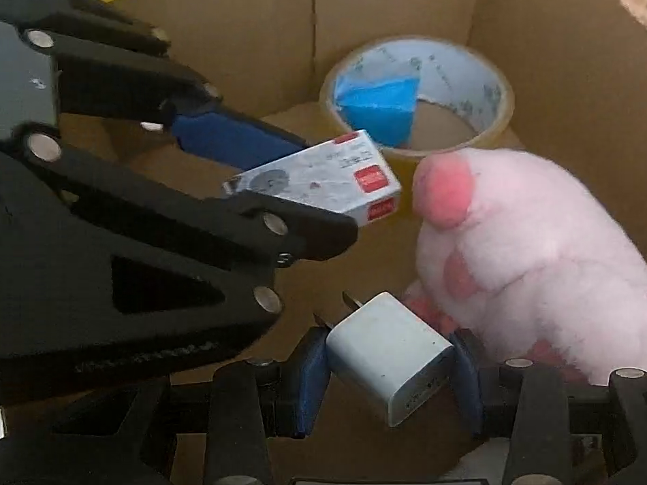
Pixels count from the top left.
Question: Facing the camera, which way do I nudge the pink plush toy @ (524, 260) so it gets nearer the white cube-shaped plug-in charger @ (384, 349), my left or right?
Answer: Right

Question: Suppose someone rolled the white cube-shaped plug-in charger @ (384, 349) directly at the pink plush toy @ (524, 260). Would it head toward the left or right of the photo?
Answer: Right

